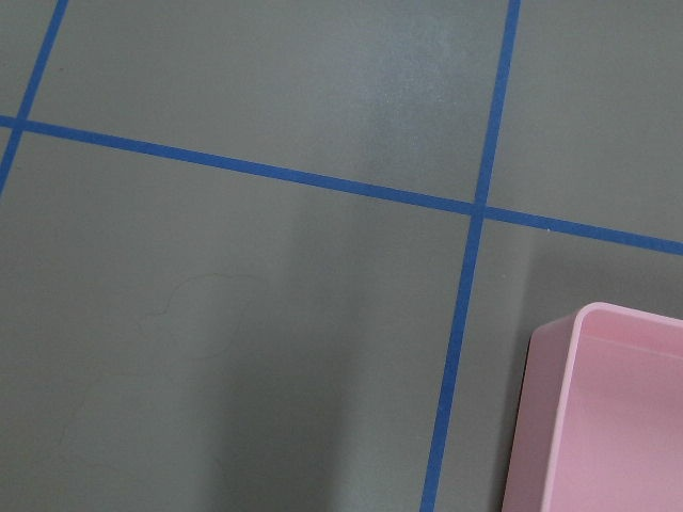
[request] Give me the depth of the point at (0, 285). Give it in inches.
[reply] 16.1 in
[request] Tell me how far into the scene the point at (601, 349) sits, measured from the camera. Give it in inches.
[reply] 14.8 in
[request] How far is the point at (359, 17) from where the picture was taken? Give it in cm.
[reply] 43.5 cm
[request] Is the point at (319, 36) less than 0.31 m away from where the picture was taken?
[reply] no
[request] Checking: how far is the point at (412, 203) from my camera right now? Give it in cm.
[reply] 40.4 cm
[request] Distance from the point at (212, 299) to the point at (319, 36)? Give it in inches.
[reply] 9.7 in
